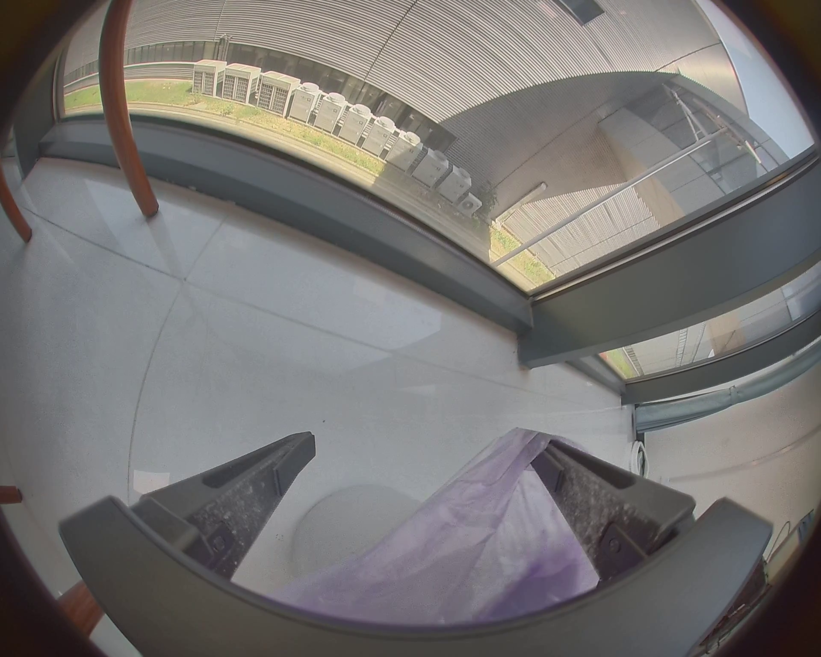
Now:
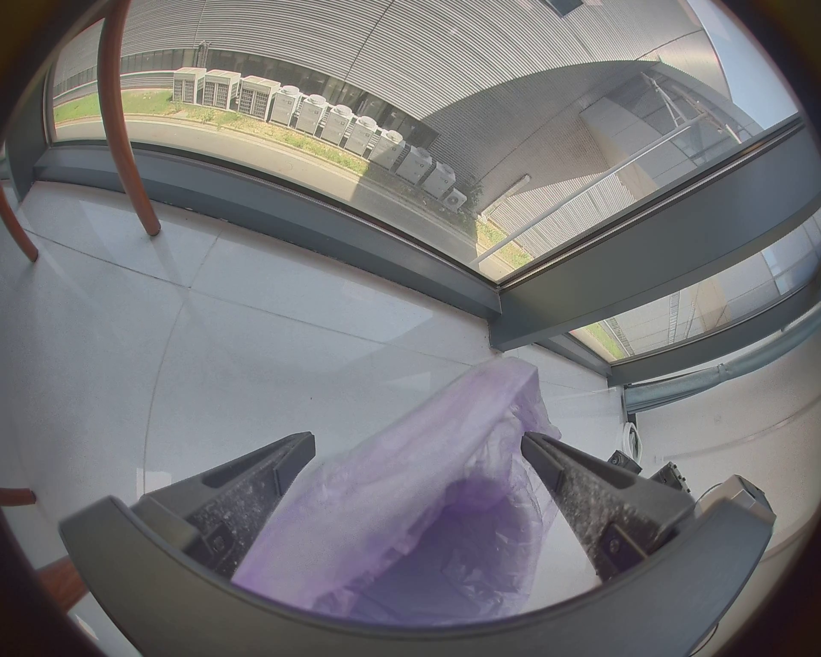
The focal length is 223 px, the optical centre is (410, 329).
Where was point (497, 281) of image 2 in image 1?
[528, 292]
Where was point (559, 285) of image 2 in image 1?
[597, 299]
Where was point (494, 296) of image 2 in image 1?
[525, 308]
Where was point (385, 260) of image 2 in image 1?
[410, 258]
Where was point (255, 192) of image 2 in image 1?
[264, 170]
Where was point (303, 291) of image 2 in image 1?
[313, 288]
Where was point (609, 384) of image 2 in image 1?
[623, 402]
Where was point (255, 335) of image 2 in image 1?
[252, 337]
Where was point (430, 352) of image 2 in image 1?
[453, 366]
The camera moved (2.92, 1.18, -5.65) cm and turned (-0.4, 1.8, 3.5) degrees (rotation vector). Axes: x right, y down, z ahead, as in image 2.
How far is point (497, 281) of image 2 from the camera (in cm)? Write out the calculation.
Match in image 1: (528, 292)
Lens distortion: too large to triangulate
Estimated depth ≈ 57.7 cm
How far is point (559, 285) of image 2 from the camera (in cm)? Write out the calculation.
Match in image 1: (597, 299)
Lens distortion: too large to triangulate
Estimated depth ≈ 43.4 cm
